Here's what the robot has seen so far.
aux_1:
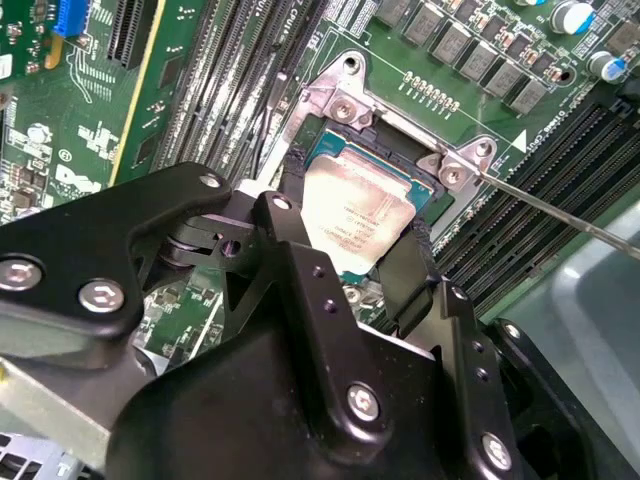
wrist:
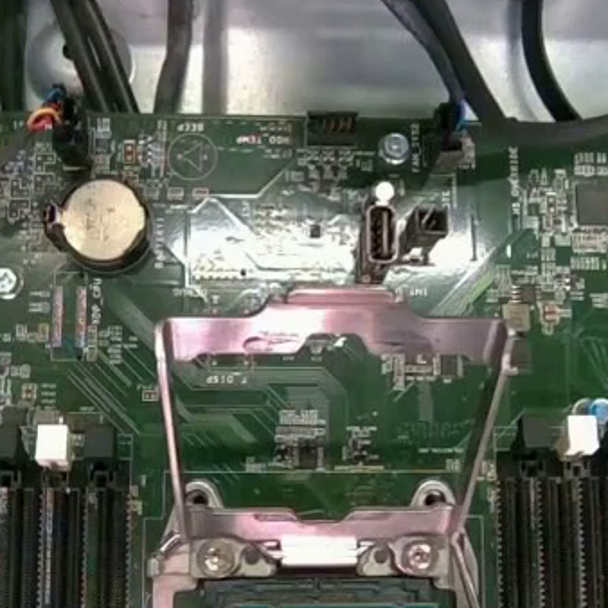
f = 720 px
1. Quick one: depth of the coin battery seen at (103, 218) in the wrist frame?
~16.8 cm
